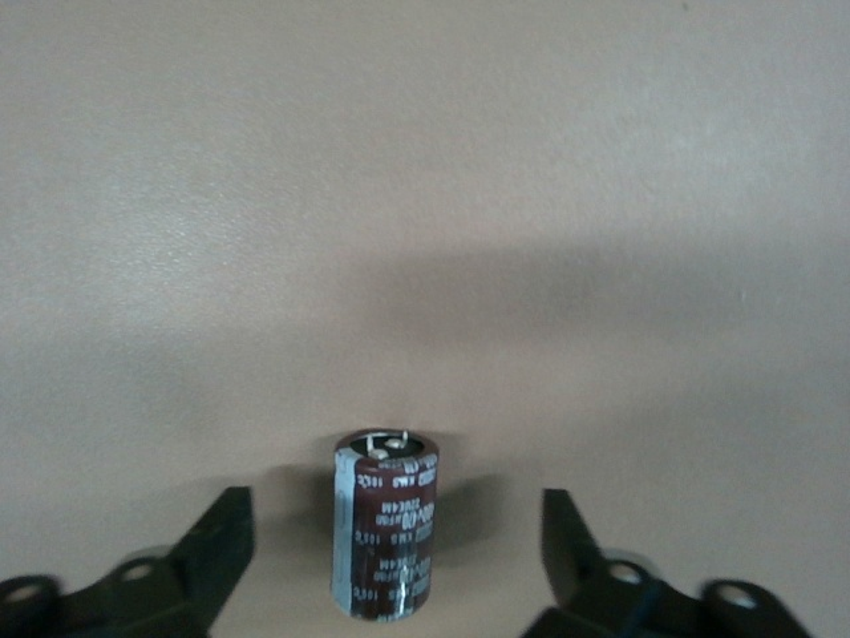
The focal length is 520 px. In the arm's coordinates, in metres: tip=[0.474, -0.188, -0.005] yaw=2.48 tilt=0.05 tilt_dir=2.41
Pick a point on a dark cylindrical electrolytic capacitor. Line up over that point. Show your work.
Dark cylindrical electrolytic capacitor: at (385, 484)
Going straight down, the gripper lands at: (396, 519)
Gap right in the image: about -0.001 m
Gap up in the image: about 0.023 m
Image right, in the arm's axes = (cos(yaw), sin(yaw)) = (cos(2.48), sin(2.48)) = (-0.789, 0.614)
Image up, in the arm's axes = (-sin(yaw), cos(yaw)) = (-0.614, -0.789)
Move = gap right * image right + gap up * image up = -0.001 * (-0.789, 0.614) + 0.023 * (-0.614, -0.789) = (-0.013, -0.019) m
Target = tip + move = (0.474, -0.188) + (-0.013, -0.019) = (0.461, -0.207) m
Length of the move = sqrt((-0.013)^2 + (-0.019)^2) = 0.023 m
Lined up before moving (within 0.02 m)? 0.023 >= 0.02, so no
